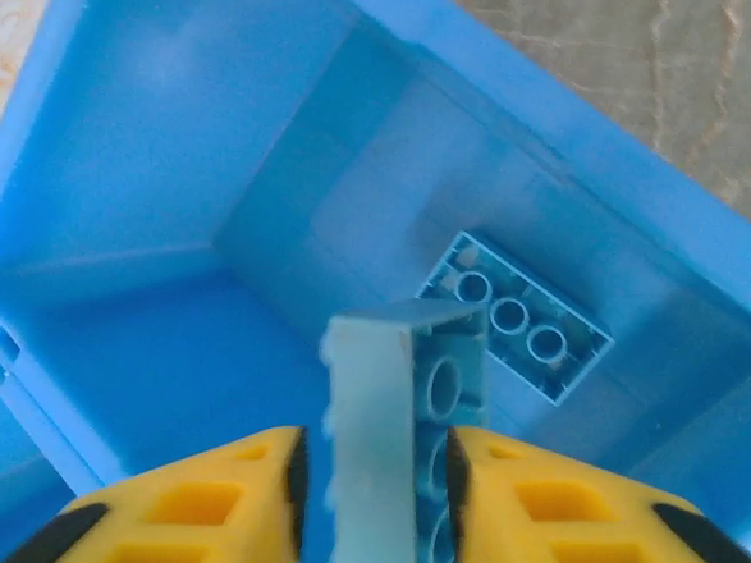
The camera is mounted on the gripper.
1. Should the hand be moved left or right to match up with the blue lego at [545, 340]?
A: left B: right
B
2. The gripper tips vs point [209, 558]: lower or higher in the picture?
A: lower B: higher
B
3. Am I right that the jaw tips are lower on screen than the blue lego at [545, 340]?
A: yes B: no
A
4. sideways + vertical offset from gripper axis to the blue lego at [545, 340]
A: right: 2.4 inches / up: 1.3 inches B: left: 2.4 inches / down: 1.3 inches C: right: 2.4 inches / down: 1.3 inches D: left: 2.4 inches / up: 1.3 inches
C
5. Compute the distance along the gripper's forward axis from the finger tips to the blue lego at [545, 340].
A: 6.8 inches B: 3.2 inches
B
